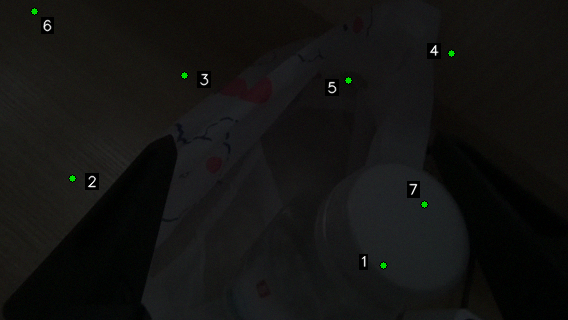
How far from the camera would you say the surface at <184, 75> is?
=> approximately 33.8 cm
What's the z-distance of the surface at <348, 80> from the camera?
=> approximately 35.4 cm
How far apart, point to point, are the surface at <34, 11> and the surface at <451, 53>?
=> approximately 44.8 cm
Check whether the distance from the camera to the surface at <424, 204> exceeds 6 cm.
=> yes
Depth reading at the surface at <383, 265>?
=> approximately 7.8 cm
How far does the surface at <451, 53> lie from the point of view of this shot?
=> approximately 37.5 cm
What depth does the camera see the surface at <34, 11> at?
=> approximately 32.6 cm
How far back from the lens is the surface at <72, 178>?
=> approximately 25.1 cm
